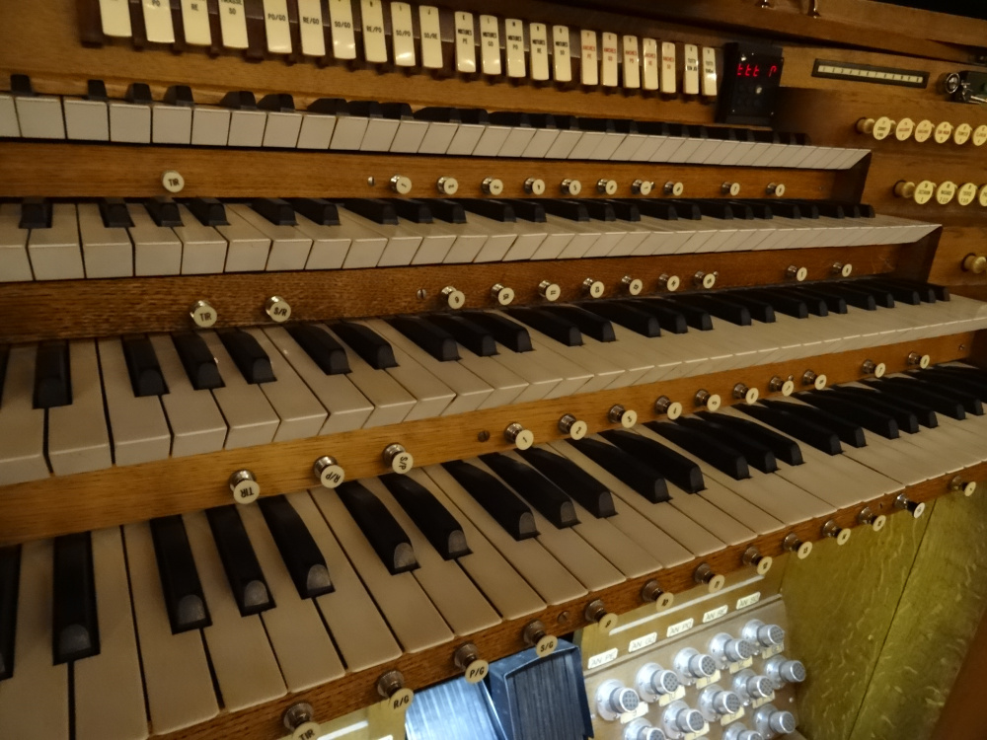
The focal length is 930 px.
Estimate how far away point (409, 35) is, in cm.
88.1
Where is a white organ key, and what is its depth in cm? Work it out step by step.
Pixel: (232, 629)
Edge pixels: (189, 515), (258, 703)
Size in the image = sqrt((258 - 189)**2 + (703 - 515)**2) = 200 px
Actual size ~ 12.7 cm
Distance from the camera = focal length * actual size / size in the image = 930 * 12.7 / 200 = 59.1 cm
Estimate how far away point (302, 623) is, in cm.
61.6
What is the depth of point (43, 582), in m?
0.609
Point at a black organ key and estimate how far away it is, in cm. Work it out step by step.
Pixel: (74, 600)
Edge pixels: (74, 534), (74, 659)
Size in the image = 659 - 534 = 125 px
Actual size ~ 7.8 cm
Distance from the camera = focal length * actual size / size in the image = 930 * 7.8 / 125 = 58.0 cm
